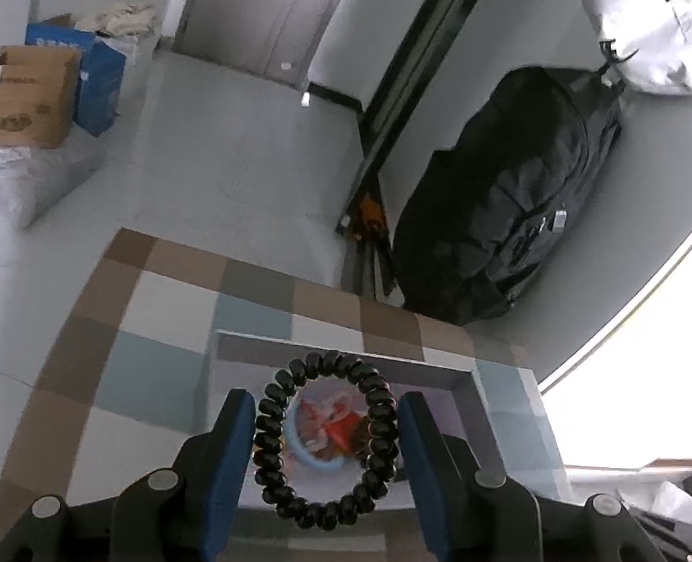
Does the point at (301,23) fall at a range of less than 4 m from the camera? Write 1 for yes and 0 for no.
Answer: 1
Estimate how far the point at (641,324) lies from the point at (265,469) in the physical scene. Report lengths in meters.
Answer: 0.542 m
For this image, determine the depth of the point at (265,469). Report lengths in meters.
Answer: 0.111 m
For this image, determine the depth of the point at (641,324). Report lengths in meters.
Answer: 0.444 m
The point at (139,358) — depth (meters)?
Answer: 0.237 m
